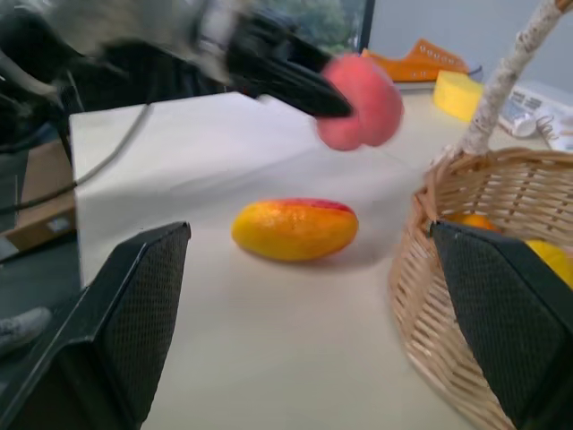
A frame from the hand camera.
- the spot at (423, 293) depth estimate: 215 millimeters
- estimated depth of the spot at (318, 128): 255 millimeters
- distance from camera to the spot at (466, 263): 84 millimeters
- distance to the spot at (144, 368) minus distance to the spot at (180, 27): -164 millimeters
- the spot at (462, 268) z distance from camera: 86 millimeters
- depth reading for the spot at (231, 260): 313 millimeters
